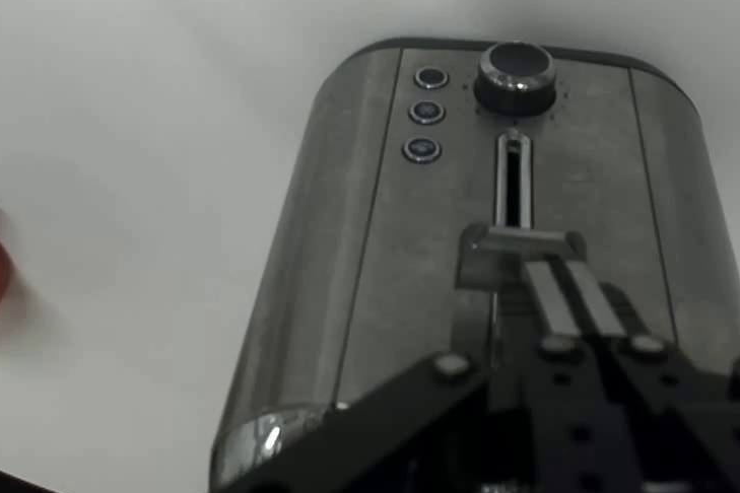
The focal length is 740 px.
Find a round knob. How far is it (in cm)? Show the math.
Position in the image: (517, 79)
Edges: (477, 79), (555, 79)
Apparent size = 555 - 477 = 78 px
True size ≈ 2.5 cm
Depth = focal length × true size / apparent size = 740 × 2.5 / 78 = 23.7 cm
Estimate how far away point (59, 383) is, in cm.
48.0
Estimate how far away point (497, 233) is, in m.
0.184
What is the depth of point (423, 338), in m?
0.179
